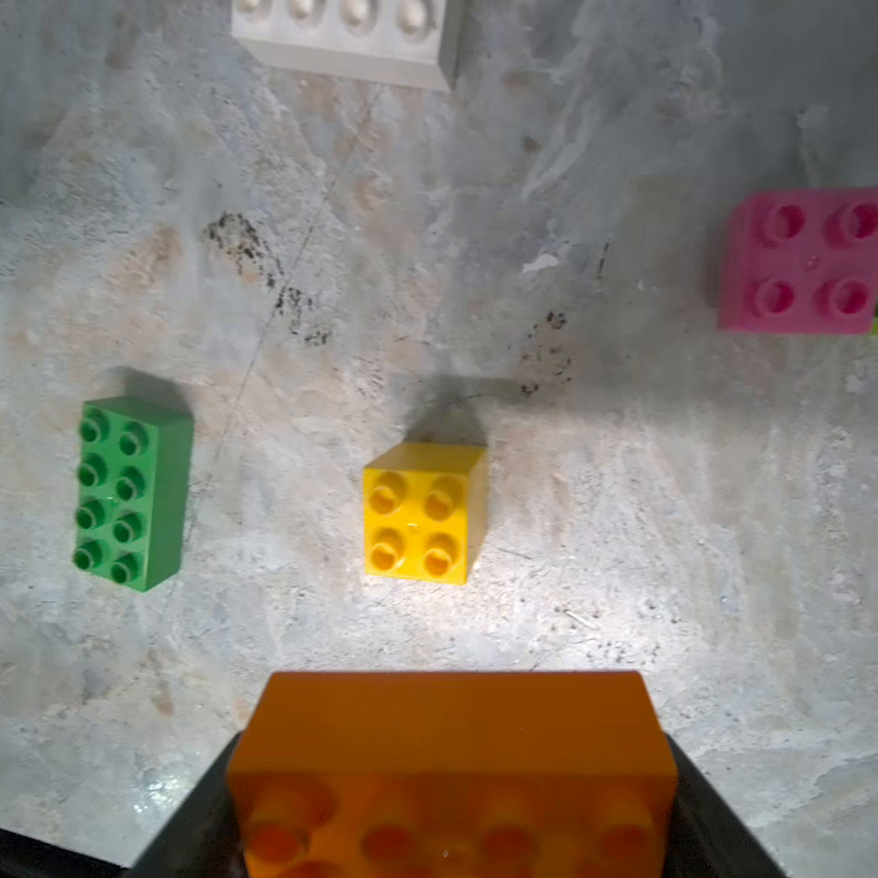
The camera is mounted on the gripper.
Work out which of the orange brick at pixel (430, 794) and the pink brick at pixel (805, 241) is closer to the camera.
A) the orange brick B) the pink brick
A)
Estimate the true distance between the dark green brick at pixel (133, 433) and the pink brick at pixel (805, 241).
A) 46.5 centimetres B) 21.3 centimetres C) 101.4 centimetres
B)
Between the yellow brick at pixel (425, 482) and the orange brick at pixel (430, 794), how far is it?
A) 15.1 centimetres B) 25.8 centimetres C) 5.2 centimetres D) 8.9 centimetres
D)
